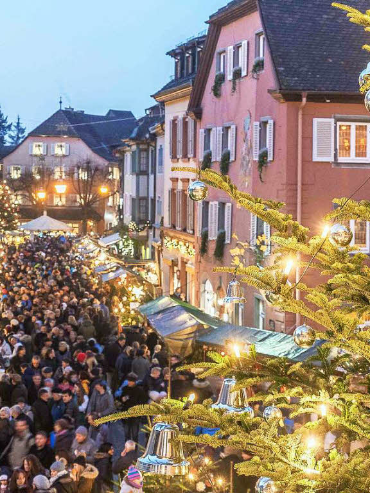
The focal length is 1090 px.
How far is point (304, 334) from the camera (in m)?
6.98
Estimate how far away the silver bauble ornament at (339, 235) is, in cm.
664.1
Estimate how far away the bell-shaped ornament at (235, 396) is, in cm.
844.5
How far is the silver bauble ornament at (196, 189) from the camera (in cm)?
802.7
